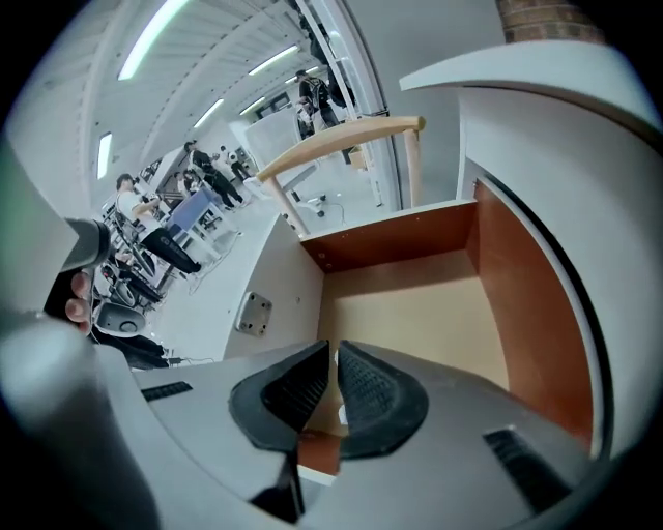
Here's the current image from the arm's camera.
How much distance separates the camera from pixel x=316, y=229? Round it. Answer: Somewhere near 129 cm.
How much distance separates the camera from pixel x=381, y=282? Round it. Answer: Somewhere near 26 cm.
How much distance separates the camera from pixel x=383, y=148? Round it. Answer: Somewhere near 45 cm.
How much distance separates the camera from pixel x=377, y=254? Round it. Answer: Somewhere near 26 cm.
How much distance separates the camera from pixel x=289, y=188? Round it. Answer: Somewhere near 109 cm.
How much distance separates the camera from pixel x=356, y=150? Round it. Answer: Somewhere near 131 cm.
